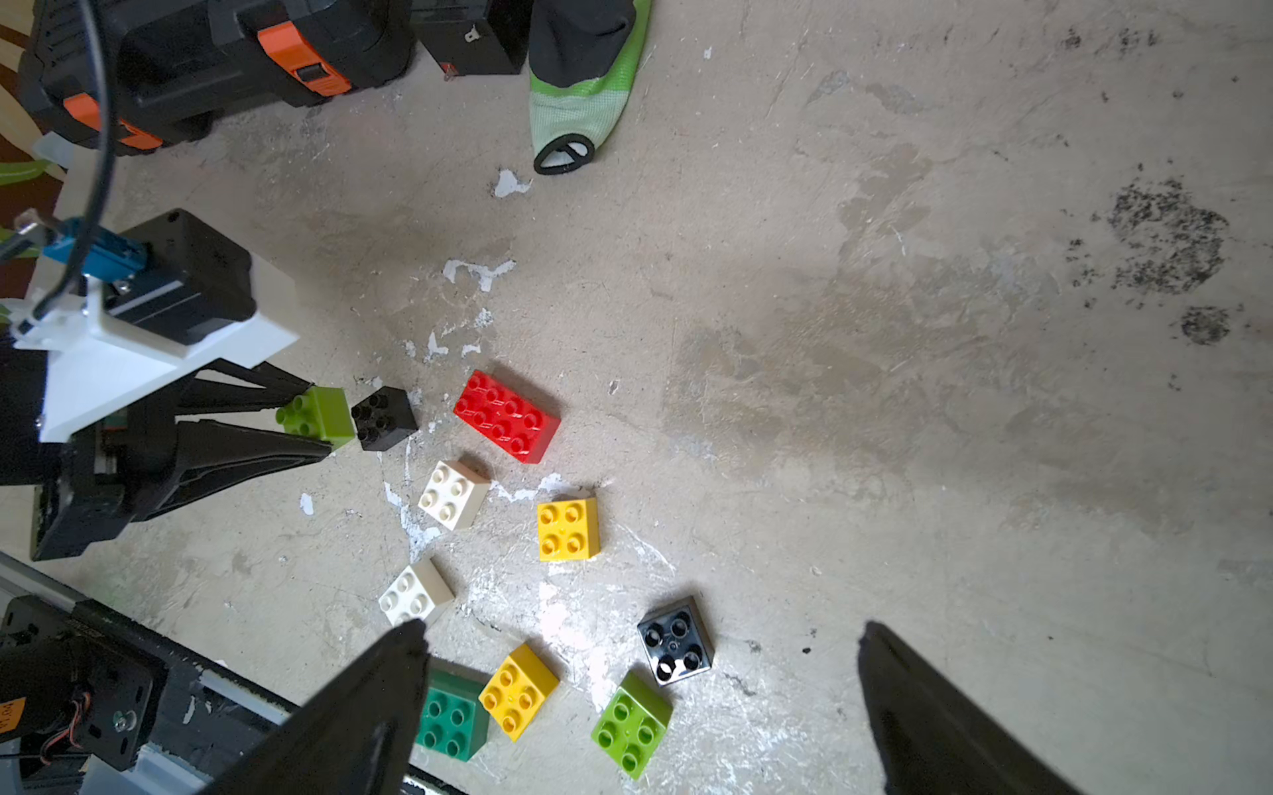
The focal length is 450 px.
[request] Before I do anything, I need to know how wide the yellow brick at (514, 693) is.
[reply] Best guess: 3.2 centimetres.
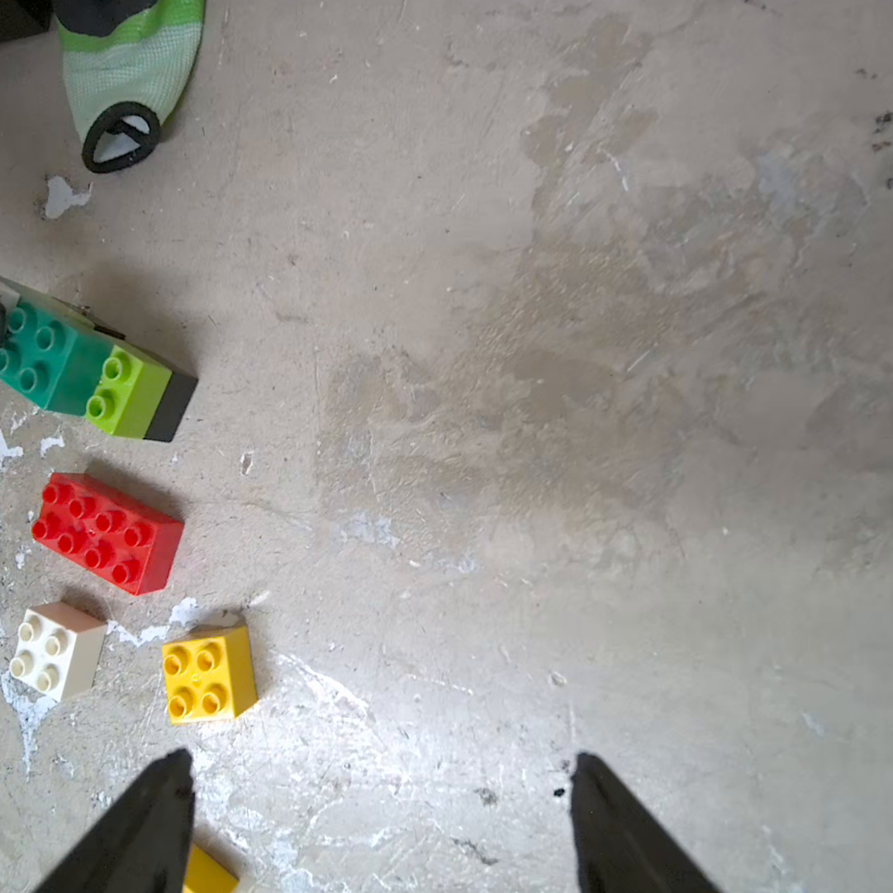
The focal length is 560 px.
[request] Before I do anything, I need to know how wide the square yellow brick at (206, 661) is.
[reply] Best guess: 3.6 centimetres.
